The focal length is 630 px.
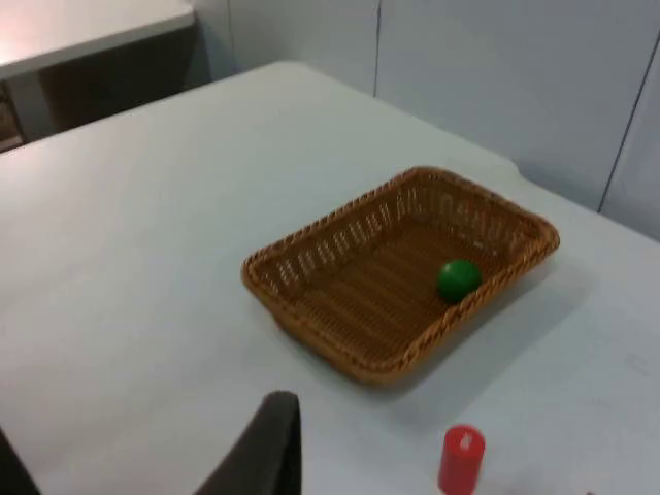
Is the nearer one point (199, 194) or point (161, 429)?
point (161, 429)

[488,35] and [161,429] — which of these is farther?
[488,35]

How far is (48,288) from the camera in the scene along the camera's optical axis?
660 millimetres

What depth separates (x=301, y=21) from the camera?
1.060 m

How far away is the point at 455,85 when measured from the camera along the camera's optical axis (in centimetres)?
88.8

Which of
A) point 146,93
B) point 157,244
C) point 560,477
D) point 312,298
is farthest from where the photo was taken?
point 146,93

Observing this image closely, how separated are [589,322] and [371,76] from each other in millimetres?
547

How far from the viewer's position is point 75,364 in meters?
0.581

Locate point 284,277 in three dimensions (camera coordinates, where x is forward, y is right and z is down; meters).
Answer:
(0.623, -0.045, 0.012)

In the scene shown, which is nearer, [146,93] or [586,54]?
[586,54]

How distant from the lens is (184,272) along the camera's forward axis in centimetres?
68.2

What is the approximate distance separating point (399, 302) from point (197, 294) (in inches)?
8.26

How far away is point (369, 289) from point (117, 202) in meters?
0.348

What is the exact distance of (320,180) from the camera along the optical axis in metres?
0.829

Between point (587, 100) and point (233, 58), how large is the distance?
2.412ft

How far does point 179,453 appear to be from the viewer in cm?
51.1

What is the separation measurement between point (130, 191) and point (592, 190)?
590 mm

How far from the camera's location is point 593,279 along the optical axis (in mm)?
681

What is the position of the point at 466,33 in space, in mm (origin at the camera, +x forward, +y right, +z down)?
(835, 181, -306)

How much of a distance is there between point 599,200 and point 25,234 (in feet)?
2.303

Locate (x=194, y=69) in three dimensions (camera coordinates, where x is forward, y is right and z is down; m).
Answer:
(1.378, -0.293, -0.427)

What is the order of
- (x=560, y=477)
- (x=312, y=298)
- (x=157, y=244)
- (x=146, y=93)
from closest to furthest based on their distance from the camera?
(x=560, y=477) → (x=312, y=298) → (x=157, y=244) → (x=146, y=93)

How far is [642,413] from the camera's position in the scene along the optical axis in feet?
1.794
